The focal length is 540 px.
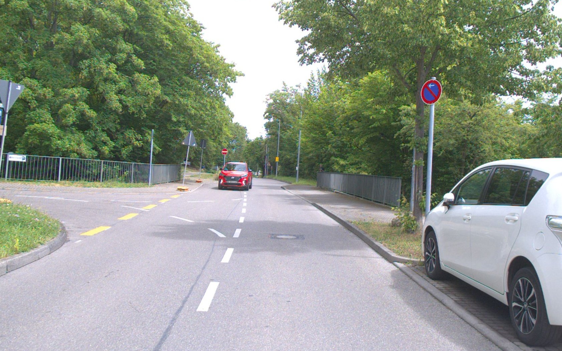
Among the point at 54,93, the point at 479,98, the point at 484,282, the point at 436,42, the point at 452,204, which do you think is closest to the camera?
the point at 484,282

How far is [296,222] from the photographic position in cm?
1497

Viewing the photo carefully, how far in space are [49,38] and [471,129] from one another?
20.0 meters

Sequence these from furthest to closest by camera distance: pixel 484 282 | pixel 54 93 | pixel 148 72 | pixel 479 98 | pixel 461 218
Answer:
pixel 148 72 > pixel 54 93 > pixel 479 98 > pixel 461 218 > pixel 484 282

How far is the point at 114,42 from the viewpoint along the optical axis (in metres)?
27.8

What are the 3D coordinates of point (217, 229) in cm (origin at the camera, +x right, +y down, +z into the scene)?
(-151, 122, 1295)

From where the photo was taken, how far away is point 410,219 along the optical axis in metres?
11.6

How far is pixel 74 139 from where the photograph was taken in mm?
25603

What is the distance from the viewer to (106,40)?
28494 mm

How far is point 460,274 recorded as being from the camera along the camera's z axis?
262 inches

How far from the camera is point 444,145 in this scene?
17.5m

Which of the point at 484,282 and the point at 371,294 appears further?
the point at 371,294

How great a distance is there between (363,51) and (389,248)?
4992mm

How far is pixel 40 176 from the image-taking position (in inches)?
1107

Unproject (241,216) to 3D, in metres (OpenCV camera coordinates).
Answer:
(-1.17, 1.17, 16.26)

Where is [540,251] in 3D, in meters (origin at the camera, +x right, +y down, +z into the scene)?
(2.24, 0.63, 4.61)

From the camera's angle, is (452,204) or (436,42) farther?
(436,42)

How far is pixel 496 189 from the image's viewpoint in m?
5.78

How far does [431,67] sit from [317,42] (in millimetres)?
2622

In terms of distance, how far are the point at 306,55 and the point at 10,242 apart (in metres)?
7.51

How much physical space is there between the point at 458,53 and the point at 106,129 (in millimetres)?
22423

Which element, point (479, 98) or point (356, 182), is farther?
point (356, 182)

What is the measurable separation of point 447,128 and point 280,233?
9.01m
